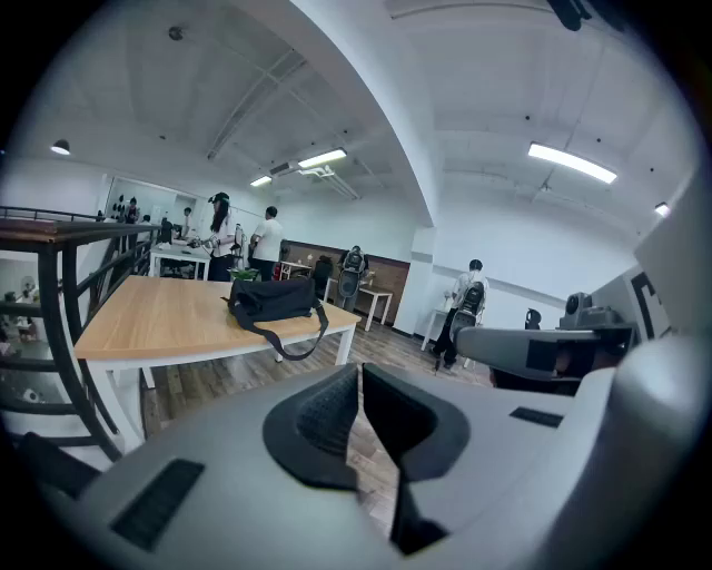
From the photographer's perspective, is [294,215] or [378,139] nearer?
[378,139]

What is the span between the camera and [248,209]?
506.8cm

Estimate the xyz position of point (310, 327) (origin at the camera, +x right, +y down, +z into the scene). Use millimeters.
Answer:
(-200, 199, 710)

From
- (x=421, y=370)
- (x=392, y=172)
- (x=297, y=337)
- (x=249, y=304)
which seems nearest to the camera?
(x=249, y=304)

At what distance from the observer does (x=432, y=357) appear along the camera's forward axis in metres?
2.320

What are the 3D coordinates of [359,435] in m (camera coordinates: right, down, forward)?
(0.023, 1.021, 0.886)

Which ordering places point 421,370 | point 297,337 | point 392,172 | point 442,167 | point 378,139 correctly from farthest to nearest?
point 392,172 → point 442,167 → point 421,370 → point 378,139 → point 297,337

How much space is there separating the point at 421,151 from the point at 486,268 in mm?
2163

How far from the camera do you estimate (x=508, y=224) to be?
223.2 centimetres

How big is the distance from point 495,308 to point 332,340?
8.875 feet

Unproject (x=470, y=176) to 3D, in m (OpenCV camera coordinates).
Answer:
(2.184, -2.046, 2.545)

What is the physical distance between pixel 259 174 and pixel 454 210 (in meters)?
5.758

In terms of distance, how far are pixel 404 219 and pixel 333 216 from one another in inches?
76.69

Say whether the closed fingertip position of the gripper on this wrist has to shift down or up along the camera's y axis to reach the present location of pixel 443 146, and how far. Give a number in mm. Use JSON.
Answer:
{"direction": "up", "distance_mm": 2234}

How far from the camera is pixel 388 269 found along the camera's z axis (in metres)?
3.528

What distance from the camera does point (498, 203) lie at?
230.5cm

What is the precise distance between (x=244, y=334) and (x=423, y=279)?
2.983m

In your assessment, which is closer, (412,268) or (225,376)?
(225,376)

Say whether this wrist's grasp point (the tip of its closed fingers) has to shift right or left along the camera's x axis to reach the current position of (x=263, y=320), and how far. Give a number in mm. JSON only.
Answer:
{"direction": "left", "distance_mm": 381}

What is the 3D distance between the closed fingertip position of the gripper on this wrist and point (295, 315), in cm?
72.0

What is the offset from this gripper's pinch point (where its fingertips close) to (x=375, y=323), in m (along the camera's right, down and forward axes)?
(0.390, 0.802, 3.331)

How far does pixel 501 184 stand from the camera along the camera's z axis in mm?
2243

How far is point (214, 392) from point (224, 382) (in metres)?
0.131

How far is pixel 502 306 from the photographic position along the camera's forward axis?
7.488 feet

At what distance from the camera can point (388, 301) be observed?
344.1cm

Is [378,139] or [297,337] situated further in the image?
[378,139]

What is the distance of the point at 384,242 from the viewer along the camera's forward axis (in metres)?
3.560
